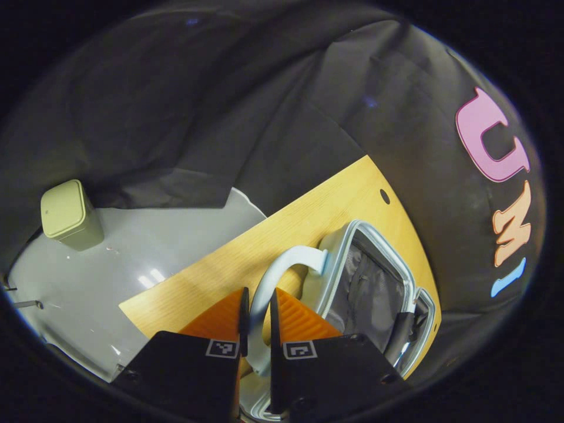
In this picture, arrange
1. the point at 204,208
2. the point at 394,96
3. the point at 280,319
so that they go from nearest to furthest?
the point at 280,319 < the point at 394,96 < the point at 204,208

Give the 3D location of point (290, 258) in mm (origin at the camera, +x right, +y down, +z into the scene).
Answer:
(7, 42, 147)

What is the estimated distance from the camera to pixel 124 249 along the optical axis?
2.057 ft

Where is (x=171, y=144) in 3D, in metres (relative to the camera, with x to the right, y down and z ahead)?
(-0.373, -0.266, 0.525)

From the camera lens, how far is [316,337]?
0.07 metres

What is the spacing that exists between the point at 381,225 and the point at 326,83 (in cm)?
56.7

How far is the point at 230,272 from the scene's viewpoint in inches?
6.57

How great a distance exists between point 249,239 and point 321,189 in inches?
7.27

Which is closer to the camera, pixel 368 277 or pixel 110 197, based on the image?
pixel 368 277

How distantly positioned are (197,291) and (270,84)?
0.65 metres

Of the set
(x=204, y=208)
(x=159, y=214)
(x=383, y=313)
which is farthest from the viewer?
(x=204, y=208)

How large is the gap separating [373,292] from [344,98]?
66.3 cm

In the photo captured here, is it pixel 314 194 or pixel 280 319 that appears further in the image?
pixel 314 194

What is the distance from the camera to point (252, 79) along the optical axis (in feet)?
1.44

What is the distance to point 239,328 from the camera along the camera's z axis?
80 mm

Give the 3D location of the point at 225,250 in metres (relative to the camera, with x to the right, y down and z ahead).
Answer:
(-0.055, 0.044, 0.174)

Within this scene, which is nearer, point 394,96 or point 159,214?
point 394,96

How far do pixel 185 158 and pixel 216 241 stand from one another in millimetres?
495

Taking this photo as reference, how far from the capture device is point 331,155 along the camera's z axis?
0.70 metres

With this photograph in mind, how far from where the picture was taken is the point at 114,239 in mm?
615

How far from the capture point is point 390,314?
0.720 ft

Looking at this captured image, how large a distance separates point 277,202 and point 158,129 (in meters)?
0.72

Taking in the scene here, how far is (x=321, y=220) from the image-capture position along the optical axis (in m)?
0.29
